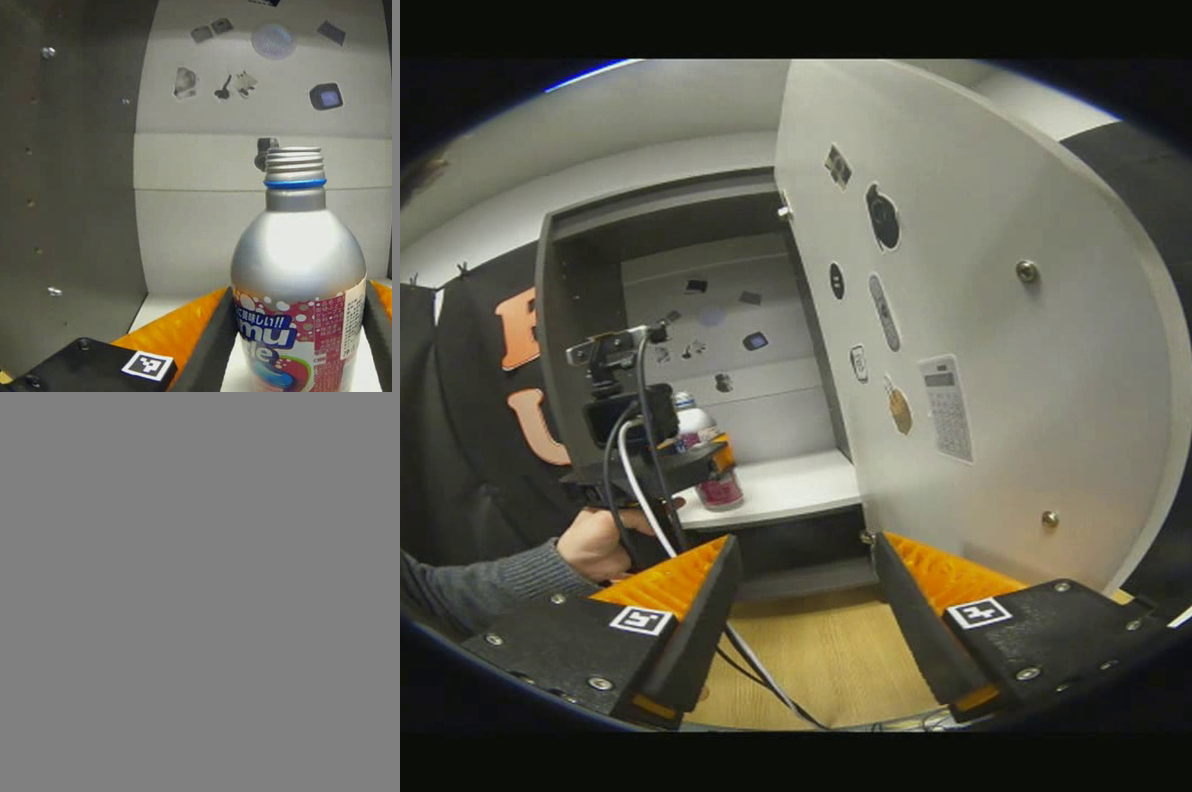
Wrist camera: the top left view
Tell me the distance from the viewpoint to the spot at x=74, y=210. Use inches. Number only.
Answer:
8.9
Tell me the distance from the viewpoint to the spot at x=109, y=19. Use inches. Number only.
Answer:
8.8
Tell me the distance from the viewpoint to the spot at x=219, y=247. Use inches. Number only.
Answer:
15.0
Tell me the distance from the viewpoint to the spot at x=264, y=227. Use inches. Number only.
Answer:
4.7
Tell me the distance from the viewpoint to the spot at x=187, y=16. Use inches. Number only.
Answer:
13.7
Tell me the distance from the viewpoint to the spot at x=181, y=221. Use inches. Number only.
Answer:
15.0
